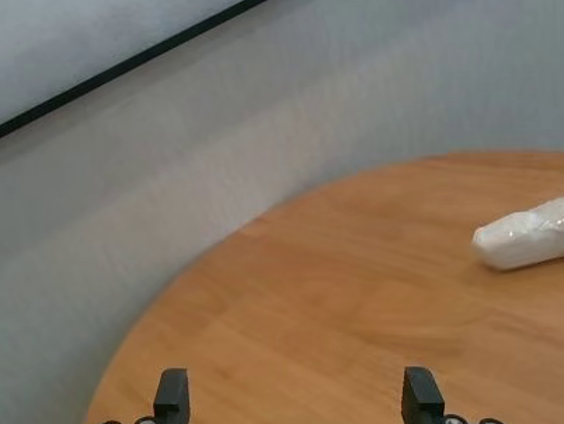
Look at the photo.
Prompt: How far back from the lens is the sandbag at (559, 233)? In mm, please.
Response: 449 mm

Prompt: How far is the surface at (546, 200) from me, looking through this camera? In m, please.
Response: 0.541 m

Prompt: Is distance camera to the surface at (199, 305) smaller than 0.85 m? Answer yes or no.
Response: yes

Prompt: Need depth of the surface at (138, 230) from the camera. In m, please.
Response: 0.641 m

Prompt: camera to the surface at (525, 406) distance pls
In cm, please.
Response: 37.1 cm

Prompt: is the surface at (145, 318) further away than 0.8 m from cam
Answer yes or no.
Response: no

